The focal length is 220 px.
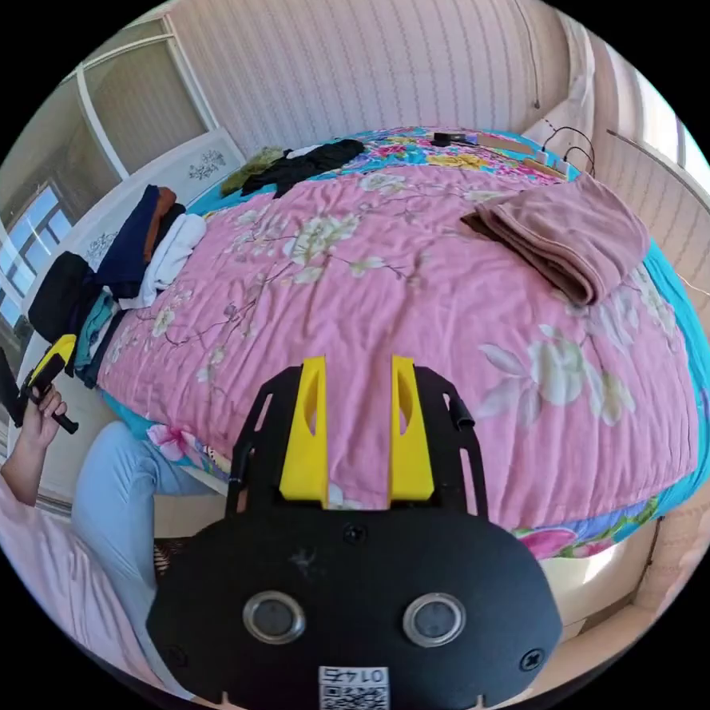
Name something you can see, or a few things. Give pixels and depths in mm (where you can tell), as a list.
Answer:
- pink long sleeve (567,237)
- flowered pink quilt (419,301): 256 mm
- black garment (307,162): 735 mm

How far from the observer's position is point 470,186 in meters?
0.408

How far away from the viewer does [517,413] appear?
7.01 inches

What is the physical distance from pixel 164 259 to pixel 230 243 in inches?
8.93

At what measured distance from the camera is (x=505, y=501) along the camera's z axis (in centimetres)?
15.0

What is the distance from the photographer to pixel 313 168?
27.65 inches

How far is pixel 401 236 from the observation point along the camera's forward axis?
0.348m

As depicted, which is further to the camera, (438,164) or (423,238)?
(438,164)

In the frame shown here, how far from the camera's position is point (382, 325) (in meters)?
0.251

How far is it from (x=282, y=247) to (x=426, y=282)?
0.327 m

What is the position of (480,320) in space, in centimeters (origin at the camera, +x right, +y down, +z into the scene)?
(14.4, -4.0, 23.1)

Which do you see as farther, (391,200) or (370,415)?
(391,200)

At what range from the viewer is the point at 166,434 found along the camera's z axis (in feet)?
0.853

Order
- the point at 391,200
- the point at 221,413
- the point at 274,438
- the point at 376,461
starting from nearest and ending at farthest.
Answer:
1. the point at 274,438
2. the point at 376,461
3. the point at 221,413
4. the point at 391,200

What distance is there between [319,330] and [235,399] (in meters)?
0.138

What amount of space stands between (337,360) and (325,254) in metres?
0.224

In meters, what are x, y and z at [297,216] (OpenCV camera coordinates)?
(-0.144, -0.344, 0.486)

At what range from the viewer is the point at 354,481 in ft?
0.619
